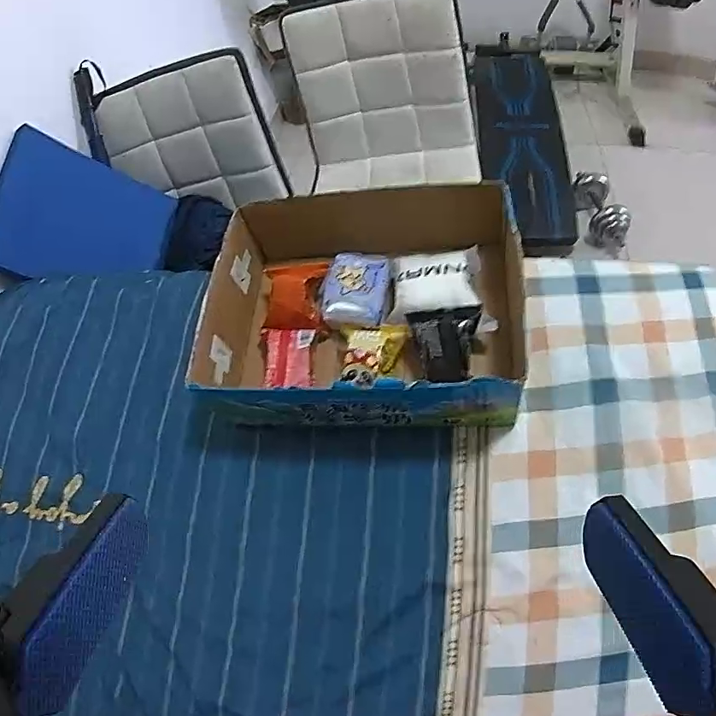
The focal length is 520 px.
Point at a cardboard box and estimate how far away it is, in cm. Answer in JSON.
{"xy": [431, 216], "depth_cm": 57.2}
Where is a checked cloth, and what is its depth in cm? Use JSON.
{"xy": [635, 402], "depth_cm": 49.9}
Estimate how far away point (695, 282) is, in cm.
55.7
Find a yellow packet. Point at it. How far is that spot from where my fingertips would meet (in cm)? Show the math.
Where the fingertips would meet: pixel (375, 487), depth ≈ 12.9 cm
Yellow packet: pixel (369, 348), depth ≈ 55.4 cm
Forward = object depth - fingertip depth = 55.4 - 12.9 = 42.5 cm
Right of the fingertips ≈ -0.2 cm
Down from the fingertips ≈ -3.1 cm
Straight-line distance = sqrt(forward^2 + right^2 + down^2) = sqrt(42.5^2 + (-0.2)^2 + (-3.1)^2) = 42.6 cm
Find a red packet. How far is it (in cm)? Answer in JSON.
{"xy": [284, 348], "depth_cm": 58.9}
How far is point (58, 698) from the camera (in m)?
0.064
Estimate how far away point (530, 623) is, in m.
0.416
